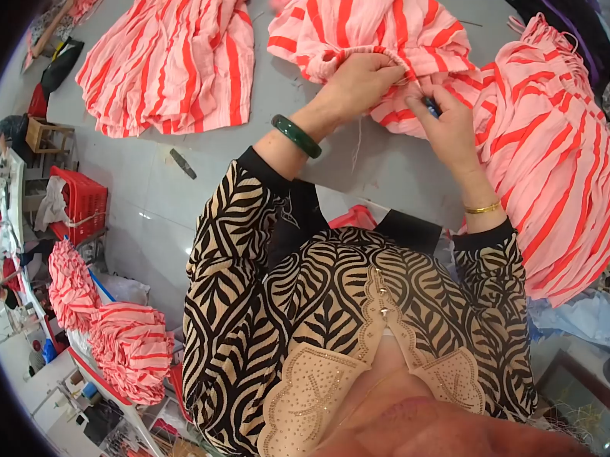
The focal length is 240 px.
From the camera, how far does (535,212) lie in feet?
0.77

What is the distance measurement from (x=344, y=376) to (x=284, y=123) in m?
0.24

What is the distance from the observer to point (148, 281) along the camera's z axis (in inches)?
52.30

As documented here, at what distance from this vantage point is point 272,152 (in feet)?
0.75

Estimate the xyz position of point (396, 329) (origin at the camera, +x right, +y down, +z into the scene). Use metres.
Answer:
(0.082, 0.095, 0.193)

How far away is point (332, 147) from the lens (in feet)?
1.07

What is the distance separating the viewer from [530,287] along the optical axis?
27.5 centimetres

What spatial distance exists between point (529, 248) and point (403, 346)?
308 millimetres

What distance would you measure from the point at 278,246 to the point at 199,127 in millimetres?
293

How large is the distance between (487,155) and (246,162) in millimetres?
342

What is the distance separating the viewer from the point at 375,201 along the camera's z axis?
12.94 inches

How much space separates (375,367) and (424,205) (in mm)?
252

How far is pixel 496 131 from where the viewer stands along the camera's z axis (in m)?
0.25

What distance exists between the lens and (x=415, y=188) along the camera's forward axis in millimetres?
321

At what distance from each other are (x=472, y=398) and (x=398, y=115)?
332 mm

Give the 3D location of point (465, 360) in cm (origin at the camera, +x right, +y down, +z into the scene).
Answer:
(14.2, 12.5, 15.4)

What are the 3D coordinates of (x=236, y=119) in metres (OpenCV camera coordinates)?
(-0.109, -0.163, 0.322)

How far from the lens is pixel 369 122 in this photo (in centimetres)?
30.5
